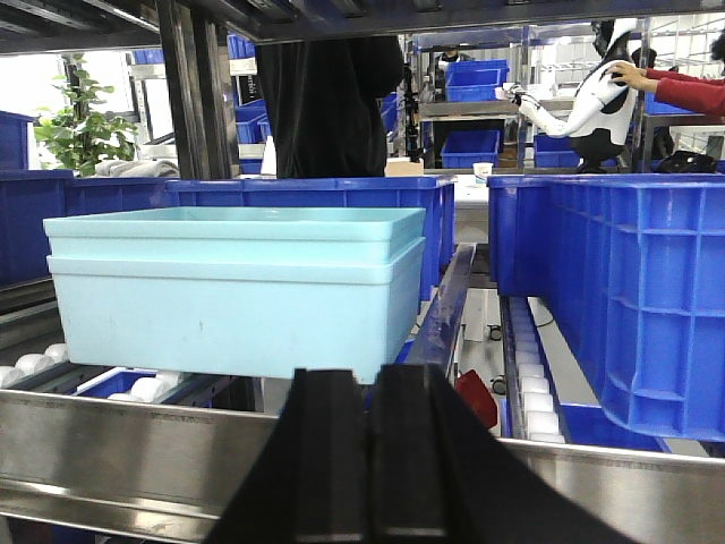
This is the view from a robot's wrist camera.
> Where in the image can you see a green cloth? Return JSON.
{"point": null}
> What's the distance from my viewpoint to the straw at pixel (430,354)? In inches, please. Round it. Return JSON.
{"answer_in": null}
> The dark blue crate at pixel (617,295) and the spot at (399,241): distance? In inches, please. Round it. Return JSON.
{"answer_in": 7}
